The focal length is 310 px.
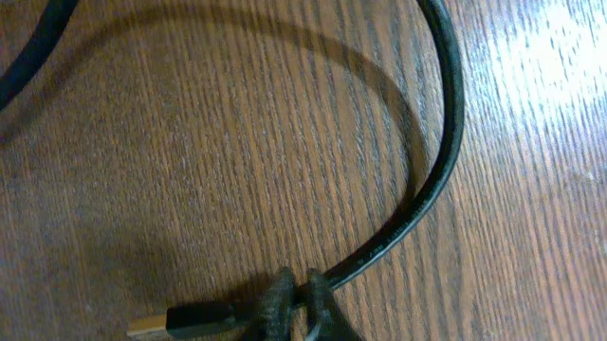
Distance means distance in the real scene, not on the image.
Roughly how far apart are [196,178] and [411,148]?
0.076 metres

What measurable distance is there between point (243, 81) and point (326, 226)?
5.9 centimetres

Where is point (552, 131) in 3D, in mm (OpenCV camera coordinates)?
(83, -13, 101)

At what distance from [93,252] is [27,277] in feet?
0.093

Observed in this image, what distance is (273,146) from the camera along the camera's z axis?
109mm

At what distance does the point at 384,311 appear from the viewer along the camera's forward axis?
0.104 metres

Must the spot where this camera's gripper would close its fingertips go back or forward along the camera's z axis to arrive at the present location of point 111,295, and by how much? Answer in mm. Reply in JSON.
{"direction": "forward", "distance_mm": 18}

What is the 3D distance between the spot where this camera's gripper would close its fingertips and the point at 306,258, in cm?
1.3

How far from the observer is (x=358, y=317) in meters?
0.105

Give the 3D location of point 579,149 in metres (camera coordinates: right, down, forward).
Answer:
(0.091, -0.007, 0.100)

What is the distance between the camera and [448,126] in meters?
0.098

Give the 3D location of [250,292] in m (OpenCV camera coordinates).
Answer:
(-0.018, 0.043, 0.108)

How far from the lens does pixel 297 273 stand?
107 millimetres

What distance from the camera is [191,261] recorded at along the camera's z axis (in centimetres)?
11.0

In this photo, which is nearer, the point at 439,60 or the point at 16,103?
the point at 439,60

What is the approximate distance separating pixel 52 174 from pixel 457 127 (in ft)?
0.479

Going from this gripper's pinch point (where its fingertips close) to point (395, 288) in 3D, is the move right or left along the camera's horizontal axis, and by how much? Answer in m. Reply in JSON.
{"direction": "right", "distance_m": 0.032}

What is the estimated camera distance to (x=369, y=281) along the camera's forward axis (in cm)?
10.5

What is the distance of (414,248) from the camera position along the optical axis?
10.4cm

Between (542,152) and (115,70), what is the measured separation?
154 mm

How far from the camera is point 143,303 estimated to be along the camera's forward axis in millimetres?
111

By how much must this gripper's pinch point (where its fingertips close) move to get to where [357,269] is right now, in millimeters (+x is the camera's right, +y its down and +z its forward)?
(19, -2, 8)

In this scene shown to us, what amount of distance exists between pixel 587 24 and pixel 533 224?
6.8 cm
